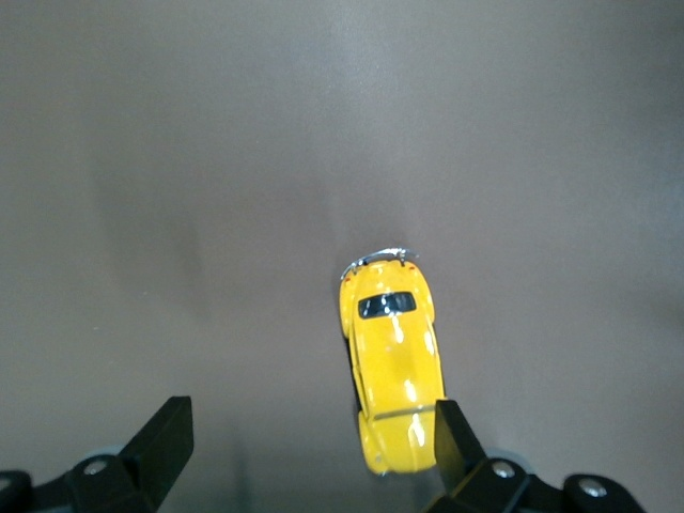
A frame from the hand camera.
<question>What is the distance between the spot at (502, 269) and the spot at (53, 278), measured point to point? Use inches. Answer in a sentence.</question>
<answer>Between the spot at (502, 269) and the spot at (53, 278), the distance is 9.6 in.</answer>
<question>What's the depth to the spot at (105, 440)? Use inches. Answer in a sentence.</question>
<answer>The distance from the camera to the spot at (105, 440) is 8.8 in.</answer>
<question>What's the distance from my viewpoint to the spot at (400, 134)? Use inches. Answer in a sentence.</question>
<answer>The spot at (400, 134) lies at roughly 8.6 in from the camera.</answer>
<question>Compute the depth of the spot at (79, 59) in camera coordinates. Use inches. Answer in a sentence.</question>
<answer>The spot at (79, 59) is at a depth of 8.9 in.</answer>
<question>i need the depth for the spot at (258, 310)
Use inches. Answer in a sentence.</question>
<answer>From where the picture was taken, the spot at (258, 310) is about 8.7 in away.</answer>
